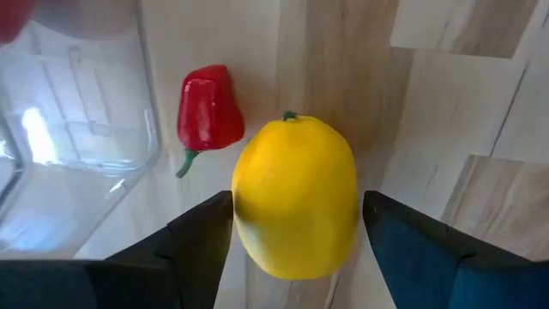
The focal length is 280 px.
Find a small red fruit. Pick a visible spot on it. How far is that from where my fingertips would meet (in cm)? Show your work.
Where the fingertips would meet: pixel (302, 205), depth ≈ 11.0 cm
Small red fruit: pixel (208, 109), depth ≈ 11.0 cm
Forward = object depth - fingertip depth = 11.0 - 11.0 = 0.0 cm
Right of the fingertips ≈ -3.7 cm
Down from the fingertips ≈ -3.8 cm
Total distance = √(forward² + right² + down²) = √(0.0² + (-3.7)² + (-3.8)²) = 5.3 cm
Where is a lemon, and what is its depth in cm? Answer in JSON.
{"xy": [295, 197], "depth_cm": 9.3}
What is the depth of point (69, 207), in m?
0.184
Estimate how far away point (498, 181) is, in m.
0.118
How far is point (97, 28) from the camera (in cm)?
12.5
